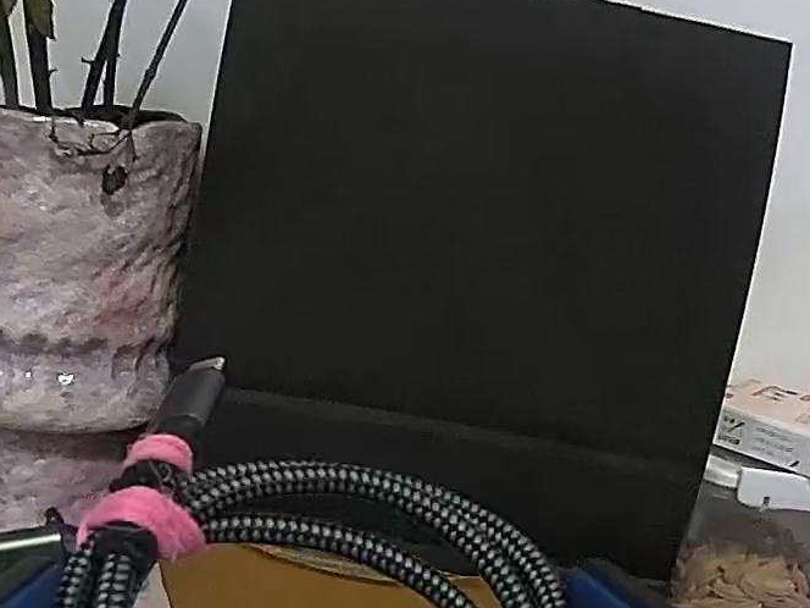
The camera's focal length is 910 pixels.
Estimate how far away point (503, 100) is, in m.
0.374
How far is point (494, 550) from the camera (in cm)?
15.4
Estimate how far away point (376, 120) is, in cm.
38.2
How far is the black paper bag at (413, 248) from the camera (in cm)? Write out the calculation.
Real size ≈ 24.7 cm
Edges: (196, 208), (742, 310)
Size in the image = sqrt((742 - 196)^2 + (310 - 208)^2) = 555 px
Distance = focal length * real size / size in the image = 910 * 24.7 / 555 = 40.5 cm
